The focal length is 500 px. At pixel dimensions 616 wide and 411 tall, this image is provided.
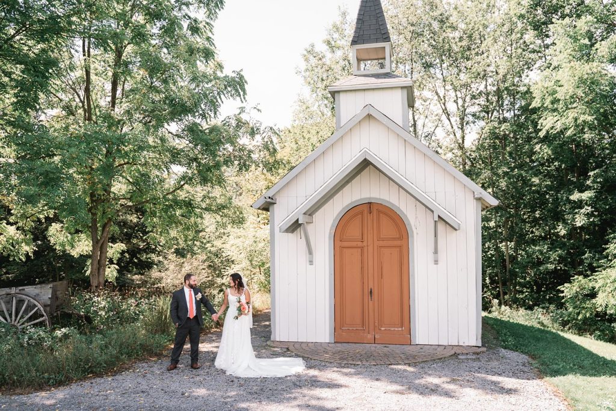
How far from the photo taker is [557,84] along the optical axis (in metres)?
17.2

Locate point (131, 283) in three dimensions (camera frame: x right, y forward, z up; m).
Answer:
(-5.78, 16.23, -2.56)

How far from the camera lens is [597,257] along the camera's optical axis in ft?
58.9

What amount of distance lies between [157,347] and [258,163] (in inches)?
302

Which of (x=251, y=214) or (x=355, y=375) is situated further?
(x=251, y=214)

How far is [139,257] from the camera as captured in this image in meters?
19.3

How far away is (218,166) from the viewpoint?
13867mm

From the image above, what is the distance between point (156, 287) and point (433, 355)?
907cm

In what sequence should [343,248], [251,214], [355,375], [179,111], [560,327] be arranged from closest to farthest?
[355,375], [343,248], [179,111], [560,327], [251,214]

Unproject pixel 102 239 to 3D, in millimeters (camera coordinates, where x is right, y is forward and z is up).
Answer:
(-5970, 14422, -996)

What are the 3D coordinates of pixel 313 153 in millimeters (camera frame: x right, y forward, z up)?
(126, 10938, 1140)

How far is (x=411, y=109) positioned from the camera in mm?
26703

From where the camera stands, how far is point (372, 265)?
10.7 meters

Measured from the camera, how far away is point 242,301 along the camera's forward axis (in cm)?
912

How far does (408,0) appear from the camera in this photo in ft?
81.0

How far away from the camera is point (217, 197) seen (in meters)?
15.5

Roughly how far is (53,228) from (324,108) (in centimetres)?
1552

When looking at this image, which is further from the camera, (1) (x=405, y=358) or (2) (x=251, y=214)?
(2) (x=251, y=214)

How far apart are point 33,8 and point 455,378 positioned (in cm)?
1104

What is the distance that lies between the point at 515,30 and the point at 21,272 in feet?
71.0

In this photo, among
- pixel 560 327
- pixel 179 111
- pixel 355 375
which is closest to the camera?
pixel 355 375

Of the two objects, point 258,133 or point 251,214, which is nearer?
point 258,133

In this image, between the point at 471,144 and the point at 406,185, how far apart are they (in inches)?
606
